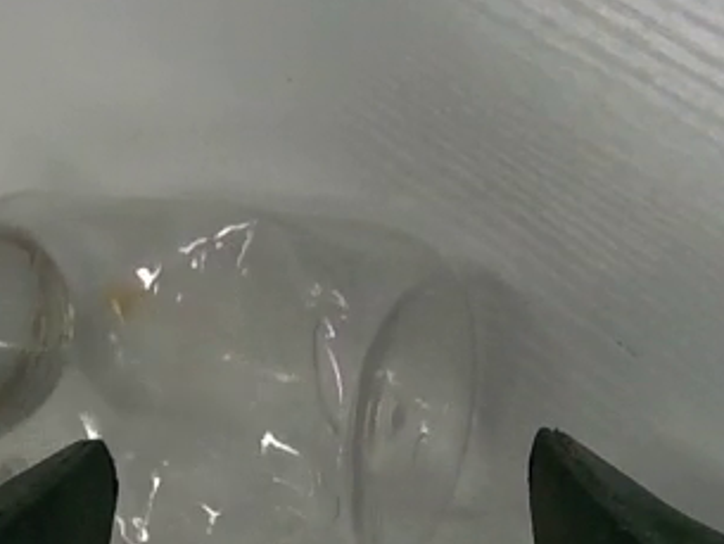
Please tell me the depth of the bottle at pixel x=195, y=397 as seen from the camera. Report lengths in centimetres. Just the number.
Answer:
24.4
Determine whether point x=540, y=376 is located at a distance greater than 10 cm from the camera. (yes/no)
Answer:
Yes
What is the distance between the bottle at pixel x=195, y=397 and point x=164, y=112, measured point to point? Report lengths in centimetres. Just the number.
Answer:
7.5
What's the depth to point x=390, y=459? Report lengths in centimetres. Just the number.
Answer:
21.8
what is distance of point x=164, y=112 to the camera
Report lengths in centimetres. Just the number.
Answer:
24.8
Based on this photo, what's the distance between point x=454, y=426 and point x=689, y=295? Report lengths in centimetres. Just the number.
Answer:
5.9
